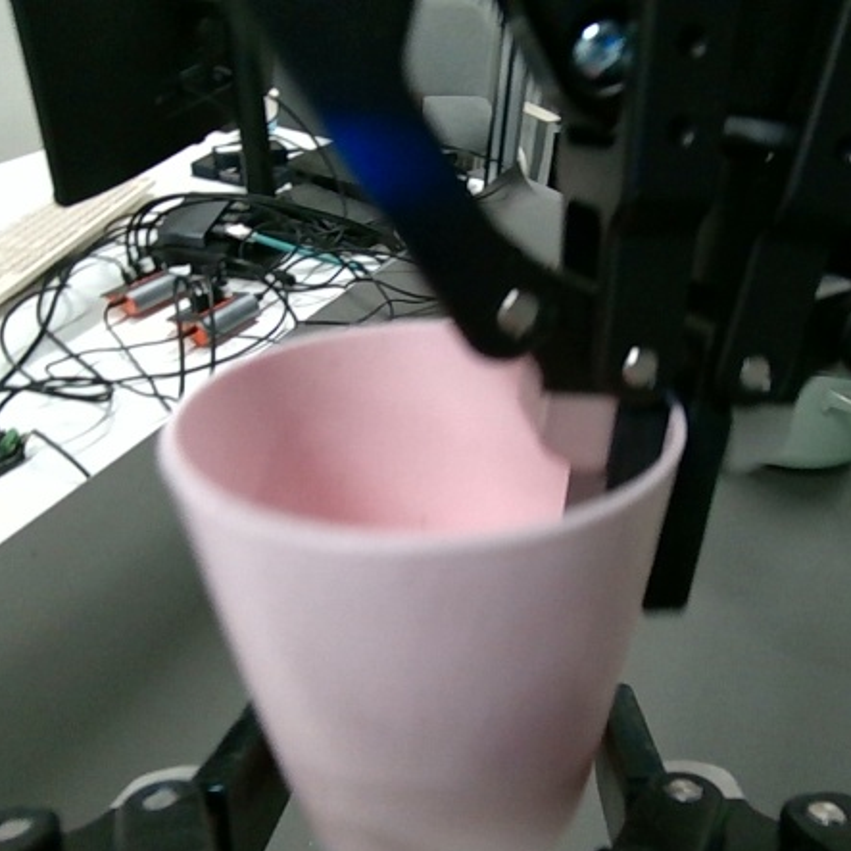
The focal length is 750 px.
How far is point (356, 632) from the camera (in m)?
0.086
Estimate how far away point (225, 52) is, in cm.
96.7
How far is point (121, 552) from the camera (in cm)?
63.0
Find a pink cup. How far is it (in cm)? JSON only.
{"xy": [431, 619], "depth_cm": 8.5}
